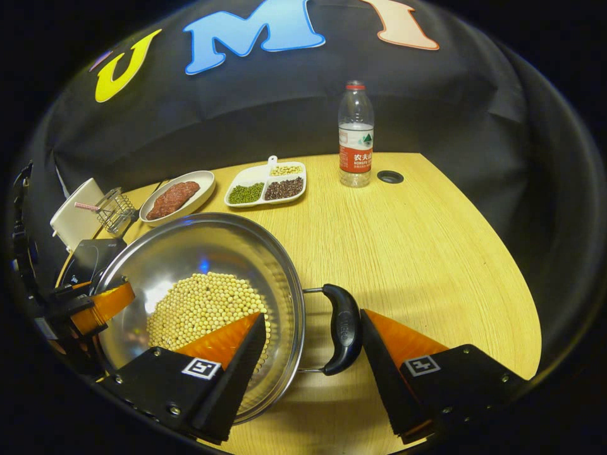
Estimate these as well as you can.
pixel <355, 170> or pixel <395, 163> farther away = pixel <395, 163>
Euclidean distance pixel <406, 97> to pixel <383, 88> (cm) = 6.3
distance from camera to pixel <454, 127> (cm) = 36.8
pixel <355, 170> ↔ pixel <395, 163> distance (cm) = 16.9
